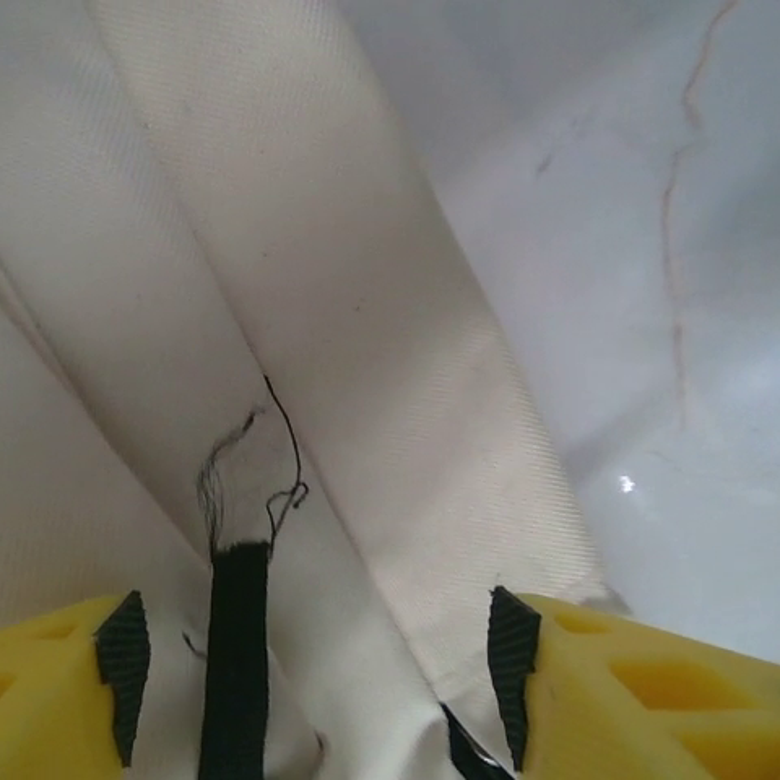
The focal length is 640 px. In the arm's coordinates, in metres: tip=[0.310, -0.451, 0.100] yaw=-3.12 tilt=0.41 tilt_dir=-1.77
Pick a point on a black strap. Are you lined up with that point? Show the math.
Black strap: pixel (236, 652)
Spot straight below the gripper: (303, 568)
Error right in the picture: about -0.012 m
Error up in the picture: about -0.010 m
Picture right, in the arm's axes = (cos(yaw), sin(yaw)) = (cos(-3.12), sin(-3.12)) = (-1.000, -0.022)
Picture up, in the arm's axes = (-sin(yaw), cos(yaw)) = (0.022, -1.000)
Move = error right * picture right + error up * picture up = -0.012 * (-1.000, -0.022) + (-0.010) * (0.022, -1.000) = (0.012, 0.010) m
Target = tip + move = (0.310, -0.451) + (0.012, 0.010) = (0.322, -0.441) m
Distance to move = sqrt(0.012^2 + 0.010^2) = 0.016 m
Lined up (within 0.02 m)? 0.016 < 0.02, so yes
